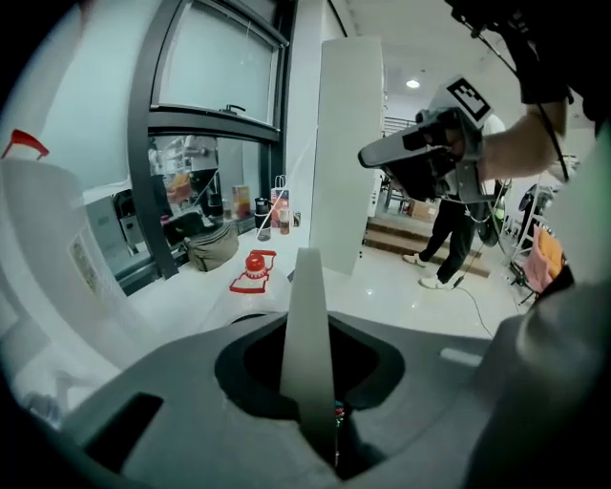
The container at pixel (254, 300) is at a depth of 41.6 cm.
Measured from the camera, the surface at (295, 134) sits behind the surface at (408, 149) by 79.4 cm.
The scene depth at the surface at (219, 154) is 76.5 cm.
Relative to the camera, the surface at (255, 266) sits at a depth of 44.0 cm.
Of the surface at (284, 111) and the surface at (391, 207), the one in front from the camera's view is the surface at (284, 111).
